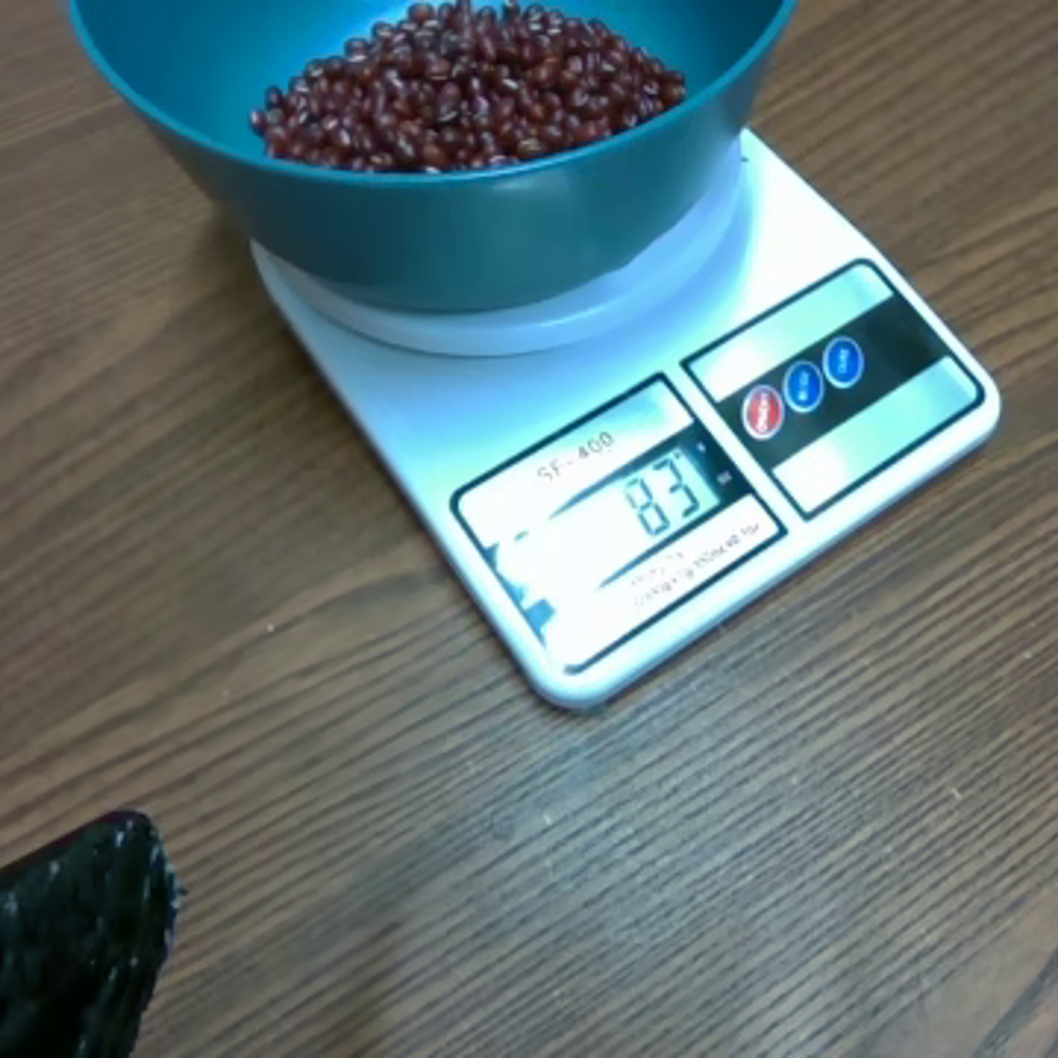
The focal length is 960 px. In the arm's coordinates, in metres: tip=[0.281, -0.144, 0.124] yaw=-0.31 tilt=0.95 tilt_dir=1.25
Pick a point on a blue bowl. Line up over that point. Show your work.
Blue bowl: at (454, 239)
Going straight down, the gripper lands at: (626, 965)
Error right in the image ~ -0.037 m
Error up in the image ~ 0.129 m
Image right, in the arm's axes = (cos(yaw), sin(yaw)) = (cos(-0.31), sin(-0.31)) = (0.952, -0.305)
Image up, in the arm's axes = (-sin(yaw), cos(yaw)) = (0.305, 0.952)
Move = error right * image right + error up * image up = -0.037 * (0.952, -0.305) + 0.129 * (0.305, 0.952) = (0.004, 0.134) m
Goal = tip + move = (0.281, -0.144) + (0.004, 0.134) = (0.285, -0.010) m
Length of the move = sqrt(0.004**2 + 0.134**2) = 0.134 m
Lined up to begin with (within 0.02 m)? 0.134 >= 0.02, so no
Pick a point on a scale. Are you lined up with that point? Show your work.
Scale: at (645, 436)
Going straight down, the gripper lands at: (626, 965)
Error right in the image ~ 0.003 m
Error up in the image ~ 0.124 m
Image right, in the arm's axes = (cos(yaw), sin(yaw)) = (cos(-0.31), sin(-0.31)) = (0.952, -0.305)
Image up, in the arm's axes = (-sin(yaw), cos(yaw)) = (0.305, 0.952)
Move = error right * image right + error up * image up = 0.003 * (0.952, -0.305) + 0.124 * (0.305, 0.952) = (0.041, 0.117) m
Goal = tip + move = (0.281, -0.144) + (0.041, 0.117) = (0.322, -0.027) m
Length of the move = sqrt(0.041**2 + 0.117**2) = 0.124 m
Lined up (within 0.02 m)? 0.124 >= 0.02, so no
